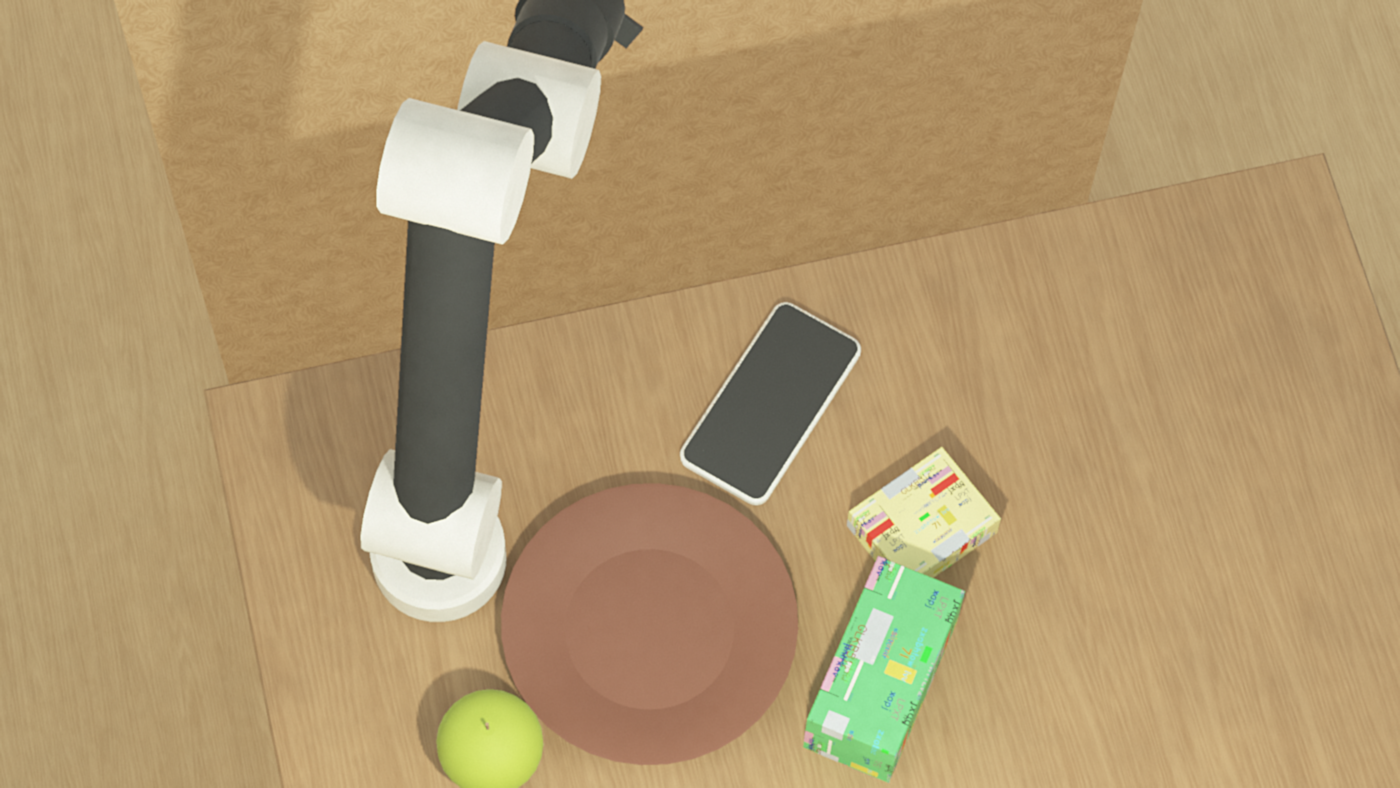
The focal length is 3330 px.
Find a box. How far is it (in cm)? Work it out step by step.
Location: (925, 517)
Endpoints: (872, 557), (973, 486)
Size in the image = sqrt((973 - 872)^2 + (557 - 486)^2) = 123 px
Physical size ≈ 9.0 cm
Distance = focal length * physical size / size in the image = 3330 * 9.0 / 123 = 243.7 cm
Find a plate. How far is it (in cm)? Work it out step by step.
Location: (649, 624)
Endpoints: (501, 624), (797, 624)
Size in the image = 797 - 501 = 296 px
Physical size ≈ 20.9 cm
Distance = focal length * physical size / size in the image = 3330 * 20.9 / 296 = 235.1 cm
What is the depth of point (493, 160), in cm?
202.1
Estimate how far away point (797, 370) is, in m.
2.44
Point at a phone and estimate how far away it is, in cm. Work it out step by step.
Location: (770, 403)
Endpoints: (717, 484), (823, 321)
Size in the image = sqrt((823 - 717)^2 + (484 - 321)^2) = 194 px
Physical size ≈ 15.0 cm
Distance = focal length * physical size / size in the image = 3330 * 15.0 / 194 = 257.5 cm
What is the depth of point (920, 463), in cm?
238.8
